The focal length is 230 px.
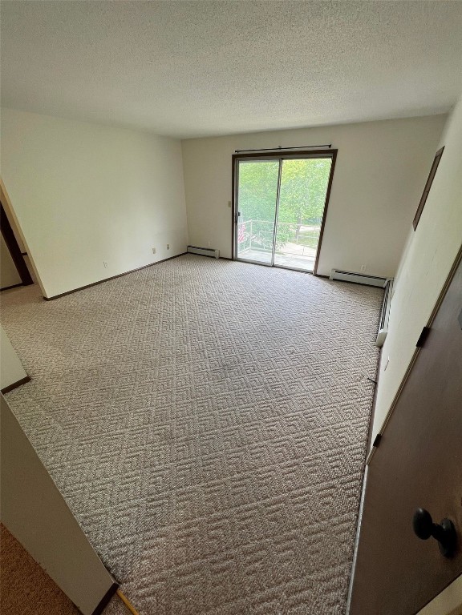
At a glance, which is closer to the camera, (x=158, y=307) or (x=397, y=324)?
(x=397, y=324)

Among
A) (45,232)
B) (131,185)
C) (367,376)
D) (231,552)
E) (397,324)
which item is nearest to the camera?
(231,552)

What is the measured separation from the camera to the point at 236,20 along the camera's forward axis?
110 centimetres

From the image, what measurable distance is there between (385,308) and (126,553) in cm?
309

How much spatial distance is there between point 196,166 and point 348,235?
10.3ft

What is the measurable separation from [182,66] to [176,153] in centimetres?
336

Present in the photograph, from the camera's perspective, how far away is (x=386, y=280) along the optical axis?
139 inches

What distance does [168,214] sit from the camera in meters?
4.72

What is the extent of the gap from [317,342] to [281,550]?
5.61 ft

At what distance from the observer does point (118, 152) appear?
11.8ft

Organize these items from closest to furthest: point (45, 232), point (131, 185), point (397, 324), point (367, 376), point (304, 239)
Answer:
point (397, 324)
point (367, 376)
point (45, 232)
point (131, 185)
point (304, 239)

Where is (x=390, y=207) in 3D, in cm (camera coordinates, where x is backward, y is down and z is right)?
(-327, -141, 224)

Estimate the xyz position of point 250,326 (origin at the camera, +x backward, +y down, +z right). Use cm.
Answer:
(-274, 22, 23)

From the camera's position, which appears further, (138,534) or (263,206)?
(263,206)

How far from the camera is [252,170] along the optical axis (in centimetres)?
417

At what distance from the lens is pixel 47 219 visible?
304 centimetres

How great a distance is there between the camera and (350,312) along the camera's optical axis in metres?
2.98

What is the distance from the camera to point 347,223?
360 cm

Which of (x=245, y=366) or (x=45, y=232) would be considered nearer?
(x=245, y=366)

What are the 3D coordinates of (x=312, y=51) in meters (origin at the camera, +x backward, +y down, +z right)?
(-1.36, -1.50, 0.48)

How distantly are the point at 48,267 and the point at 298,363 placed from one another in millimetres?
3464

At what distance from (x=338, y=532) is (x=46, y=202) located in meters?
4.22

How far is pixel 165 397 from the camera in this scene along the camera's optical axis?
184 cm
